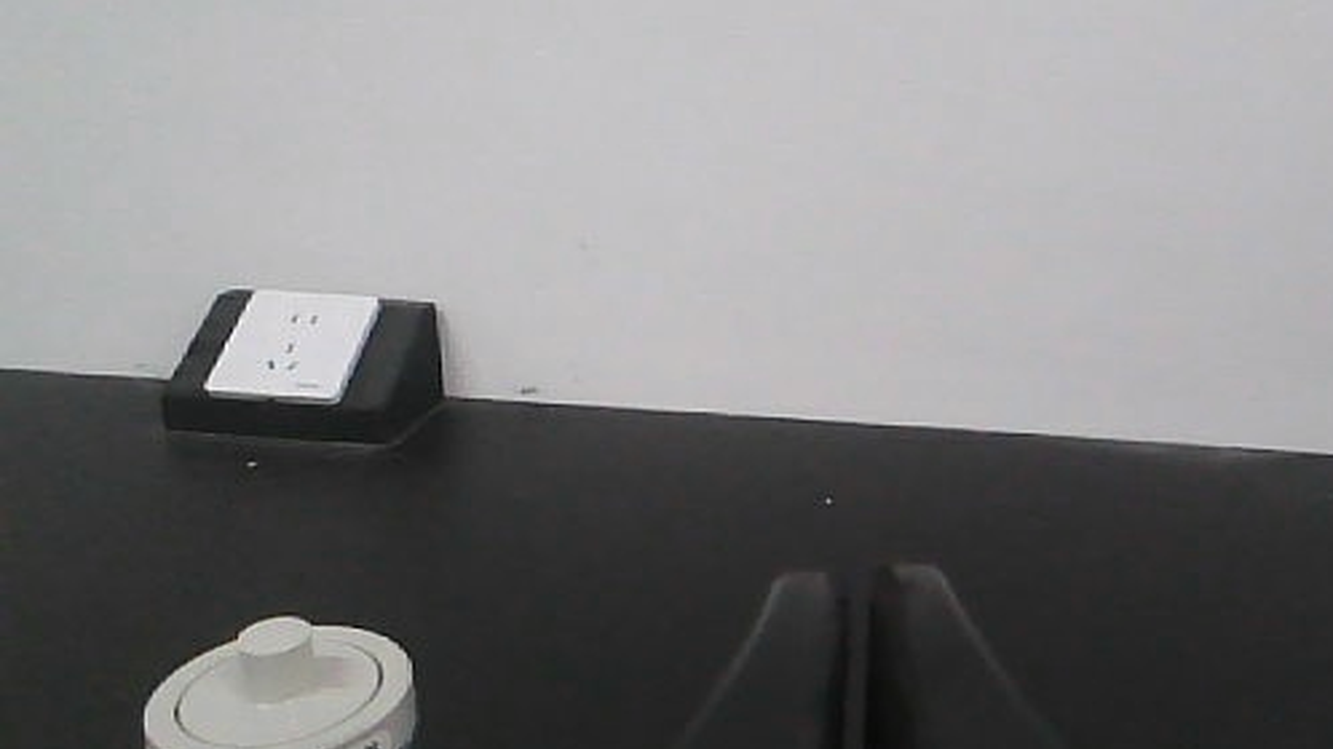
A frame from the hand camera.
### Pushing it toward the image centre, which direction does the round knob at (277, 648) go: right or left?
right

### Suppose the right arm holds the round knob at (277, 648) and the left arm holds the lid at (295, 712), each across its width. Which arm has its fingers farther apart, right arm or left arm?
left arm

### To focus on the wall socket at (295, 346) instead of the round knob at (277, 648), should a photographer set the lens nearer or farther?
farther

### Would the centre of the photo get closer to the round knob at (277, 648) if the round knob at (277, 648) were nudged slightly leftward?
no

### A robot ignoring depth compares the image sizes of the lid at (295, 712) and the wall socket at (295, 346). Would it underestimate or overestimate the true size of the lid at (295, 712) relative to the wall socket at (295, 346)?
overestimate

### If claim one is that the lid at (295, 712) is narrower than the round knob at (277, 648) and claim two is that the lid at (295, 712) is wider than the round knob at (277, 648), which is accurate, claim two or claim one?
claim two

